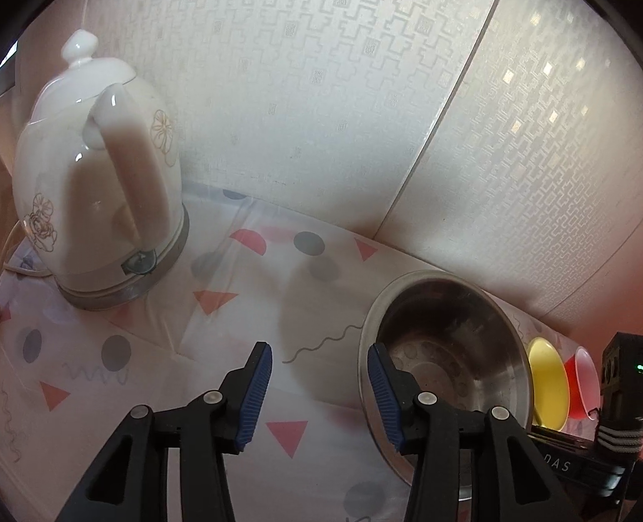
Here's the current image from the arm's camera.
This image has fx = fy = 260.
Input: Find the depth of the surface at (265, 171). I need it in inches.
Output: Around 9.5 inches.
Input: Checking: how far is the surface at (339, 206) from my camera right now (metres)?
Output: The depth is 0.264 metres.
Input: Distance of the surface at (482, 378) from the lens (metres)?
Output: Around 0.189 metres.
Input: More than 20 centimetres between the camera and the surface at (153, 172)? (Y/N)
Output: N
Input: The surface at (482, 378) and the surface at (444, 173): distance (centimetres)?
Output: roughly 19.8 centimetres
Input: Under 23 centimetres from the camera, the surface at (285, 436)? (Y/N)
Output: Y
